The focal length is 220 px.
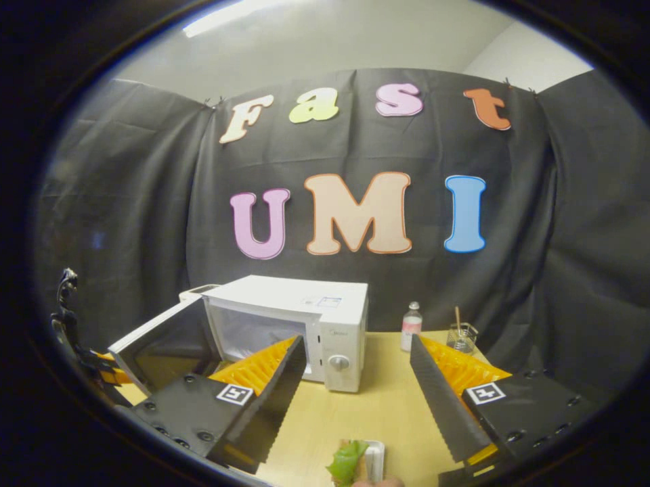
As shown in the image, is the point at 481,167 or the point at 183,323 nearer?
the point at 183,323

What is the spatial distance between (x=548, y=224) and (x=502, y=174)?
0.990 ft

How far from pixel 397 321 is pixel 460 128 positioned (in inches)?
35.39

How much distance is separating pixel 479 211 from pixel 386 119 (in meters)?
0.535

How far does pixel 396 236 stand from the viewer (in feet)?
2.373

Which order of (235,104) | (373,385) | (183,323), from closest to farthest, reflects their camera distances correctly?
(183,323)
(373,385)
(235,104)

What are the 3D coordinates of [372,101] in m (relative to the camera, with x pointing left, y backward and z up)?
(-0.164, -0.703, 0.666)

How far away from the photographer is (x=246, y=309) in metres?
0.465

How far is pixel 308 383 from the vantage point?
46.4cm

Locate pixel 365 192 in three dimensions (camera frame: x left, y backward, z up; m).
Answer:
(-0.138, -0.742, 0.206)

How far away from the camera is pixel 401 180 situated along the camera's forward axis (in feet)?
2.300

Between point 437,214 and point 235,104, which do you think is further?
point 235,104

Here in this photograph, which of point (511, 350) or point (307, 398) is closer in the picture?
point (307, 398)

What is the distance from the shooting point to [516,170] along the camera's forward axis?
0.551m

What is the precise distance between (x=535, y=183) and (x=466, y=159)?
316 mm

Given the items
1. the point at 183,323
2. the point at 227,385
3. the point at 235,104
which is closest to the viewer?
the point at 227,385

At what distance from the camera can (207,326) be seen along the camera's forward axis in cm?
47.3

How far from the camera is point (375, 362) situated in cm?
55.4

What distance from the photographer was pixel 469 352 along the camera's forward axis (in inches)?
19.38

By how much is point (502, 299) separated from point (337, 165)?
34.77 inches

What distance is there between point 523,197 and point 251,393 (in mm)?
941

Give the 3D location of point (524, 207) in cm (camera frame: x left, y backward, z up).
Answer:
(-72.9, -54.6, 16.5)

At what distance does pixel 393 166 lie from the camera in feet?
2.313
